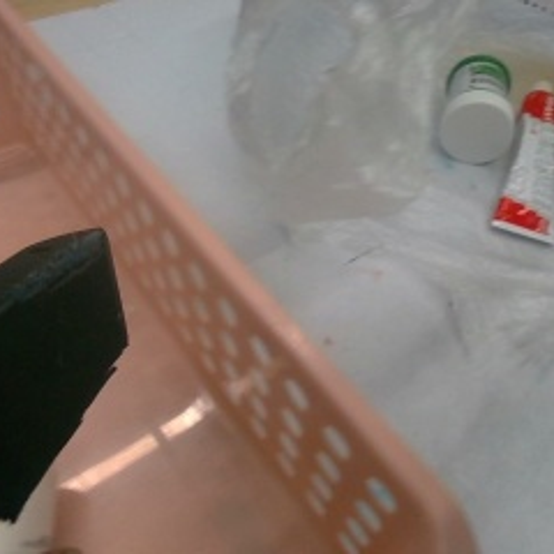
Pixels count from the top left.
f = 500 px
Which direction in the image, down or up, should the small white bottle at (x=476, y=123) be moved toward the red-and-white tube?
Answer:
Down
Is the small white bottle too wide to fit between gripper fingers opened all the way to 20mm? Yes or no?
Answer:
Yes
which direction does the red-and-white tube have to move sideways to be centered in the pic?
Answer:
Left
